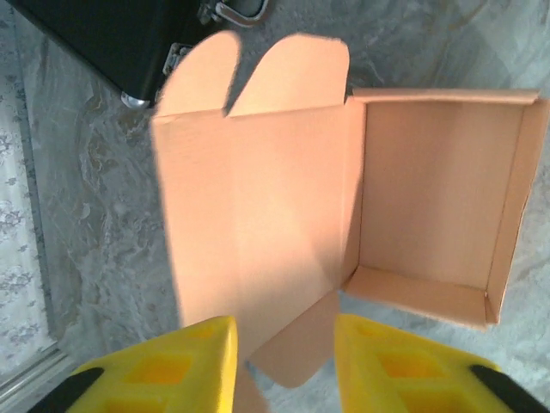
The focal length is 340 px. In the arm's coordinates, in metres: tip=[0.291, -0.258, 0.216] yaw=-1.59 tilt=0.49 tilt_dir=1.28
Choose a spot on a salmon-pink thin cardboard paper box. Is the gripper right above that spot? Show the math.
Salmon-pink thin cardboard paper box: at (382, 195)
Going straight down, the gripper lands at: (401, 180)
Gap right in the picture ≈ -0.014 m
Gap up in the picture ≈ -0.014 m
Picture right, in the arm's axes = (cos(yaw), sin(yaw)) = (cos(-1.59), sin(-1.59)) = (-0.019, -1.000)
Picture up, in the arm's axes = (-sin(yaw), cos(yaw)) = (1.000, -0.019)
Move = gap right * picture right + gap up * picture up = -0.014 * (-0.019, -1.000) + (-0.014) * (1.000, -0.019) = (-0.014, 0.014) m
New position = tip + move = (0.291, -0.258) + (-0.014, 0.014) = (0.277, -0.244) m
Length of the move = sqrt((-0.014)^2 + 0.014^2) = 0.01980 m
Lined up (within 0.02 m)? 0.01980 < 0.02, so yes
